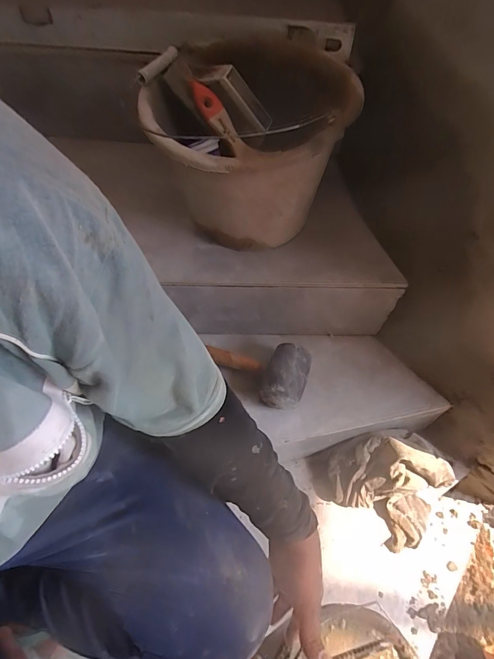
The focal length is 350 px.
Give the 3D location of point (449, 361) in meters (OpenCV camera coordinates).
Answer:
(0.330, 0.052, 0.577)

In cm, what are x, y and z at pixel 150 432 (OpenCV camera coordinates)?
(-9.8, 10.4, 35.6)

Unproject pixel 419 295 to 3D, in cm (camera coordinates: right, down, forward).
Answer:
(27.2, -5.4, 55.8)

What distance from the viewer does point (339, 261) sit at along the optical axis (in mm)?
564

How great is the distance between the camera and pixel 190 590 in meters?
0.35

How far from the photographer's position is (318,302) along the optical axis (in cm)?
58.3

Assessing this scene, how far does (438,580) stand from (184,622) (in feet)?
2.13

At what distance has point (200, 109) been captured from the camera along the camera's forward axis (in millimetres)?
480

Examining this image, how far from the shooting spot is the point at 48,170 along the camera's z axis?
0.19 m

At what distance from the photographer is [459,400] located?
0.59 meters

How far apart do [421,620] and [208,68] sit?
103.2 cm

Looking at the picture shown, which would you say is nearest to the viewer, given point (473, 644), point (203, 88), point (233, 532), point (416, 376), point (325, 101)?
point (233, 532)

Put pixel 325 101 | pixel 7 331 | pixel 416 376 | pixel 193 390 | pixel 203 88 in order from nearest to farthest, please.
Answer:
pixel 7 331
pixel 193 390
pixel 203 88
pixel 325 101
pixel 416 376

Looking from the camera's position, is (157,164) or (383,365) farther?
(383,365)

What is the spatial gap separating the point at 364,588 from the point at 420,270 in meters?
0.66

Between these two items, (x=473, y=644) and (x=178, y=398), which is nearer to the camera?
(x=178, y=398)

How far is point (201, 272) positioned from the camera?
0.55 m

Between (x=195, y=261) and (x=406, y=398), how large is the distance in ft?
1.39

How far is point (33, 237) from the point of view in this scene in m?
0.18

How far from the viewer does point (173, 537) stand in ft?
1.23

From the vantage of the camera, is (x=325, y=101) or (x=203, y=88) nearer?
(x=203, y=88)

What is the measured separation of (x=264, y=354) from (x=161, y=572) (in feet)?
1.14

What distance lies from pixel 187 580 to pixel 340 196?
0.60 meters
